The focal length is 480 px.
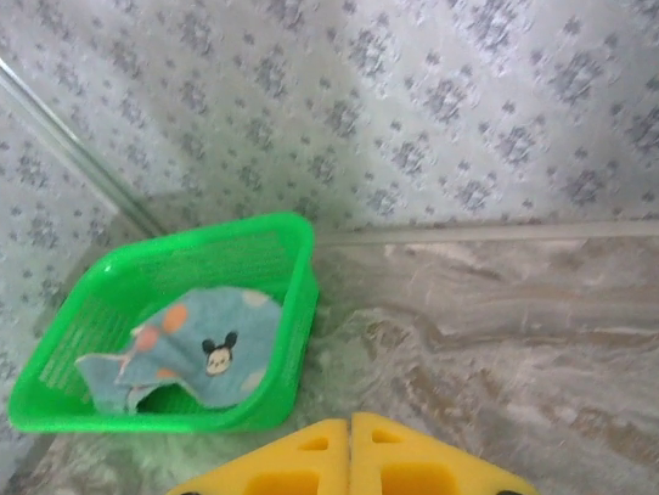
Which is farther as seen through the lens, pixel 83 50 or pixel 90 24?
pixel 83 50

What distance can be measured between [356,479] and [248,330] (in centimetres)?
53.7

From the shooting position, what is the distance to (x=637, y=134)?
1.385 feet

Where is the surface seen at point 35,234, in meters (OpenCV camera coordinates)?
(-0.414, -0.019, 0.678)

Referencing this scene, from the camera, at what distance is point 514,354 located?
1.432 feet

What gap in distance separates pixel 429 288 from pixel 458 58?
23.9 centimetres

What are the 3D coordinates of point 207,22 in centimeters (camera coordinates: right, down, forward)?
(-12.3, -22.7, 48.6)

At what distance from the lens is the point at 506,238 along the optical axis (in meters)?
0.530

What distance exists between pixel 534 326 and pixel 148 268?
0.513m

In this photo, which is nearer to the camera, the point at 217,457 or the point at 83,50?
the point at 217,457

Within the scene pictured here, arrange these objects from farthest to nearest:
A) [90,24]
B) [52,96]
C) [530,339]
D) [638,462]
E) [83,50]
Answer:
[52,96] > [83,50] > [90,24] > [530,339] > [638,462]

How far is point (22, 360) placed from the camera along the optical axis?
65.6 cm

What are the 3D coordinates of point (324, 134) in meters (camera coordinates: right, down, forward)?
(-0.006, -0.130, 0.551)

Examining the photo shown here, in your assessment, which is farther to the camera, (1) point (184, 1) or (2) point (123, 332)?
(2) point (123, 332)

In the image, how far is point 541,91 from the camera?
42.3 cm

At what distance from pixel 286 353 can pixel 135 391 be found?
0.224 metres

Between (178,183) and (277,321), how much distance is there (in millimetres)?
292

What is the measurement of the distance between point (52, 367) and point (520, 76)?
0.629 meters

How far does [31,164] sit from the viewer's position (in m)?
0.676

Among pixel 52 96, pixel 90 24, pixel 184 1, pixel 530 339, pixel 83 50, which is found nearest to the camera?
pixel 530 339

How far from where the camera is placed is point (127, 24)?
0.522 metres

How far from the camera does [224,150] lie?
2.069 feet

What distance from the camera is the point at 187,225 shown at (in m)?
0.812
